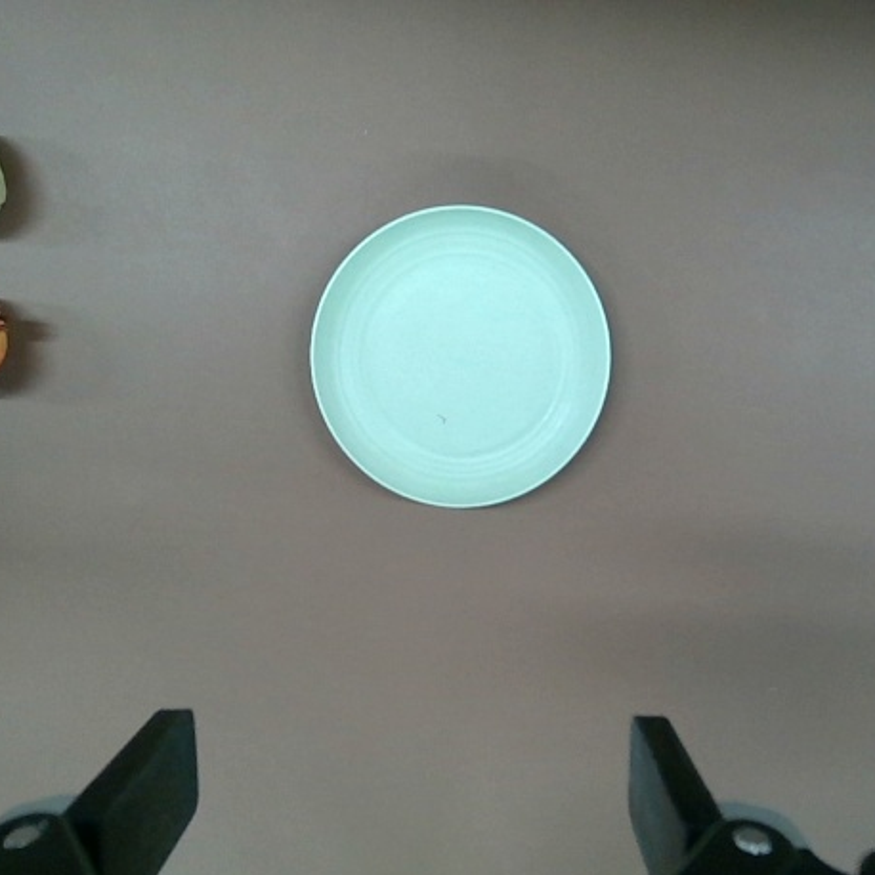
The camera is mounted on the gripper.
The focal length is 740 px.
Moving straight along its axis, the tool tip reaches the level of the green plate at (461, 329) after 43 centimetres.
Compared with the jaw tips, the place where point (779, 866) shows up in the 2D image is lower.
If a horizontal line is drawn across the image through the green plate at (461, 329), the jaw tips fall below it.
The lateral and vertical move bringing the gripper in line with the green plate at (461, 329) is 1 centimetre to the right and 11 centimetres up.
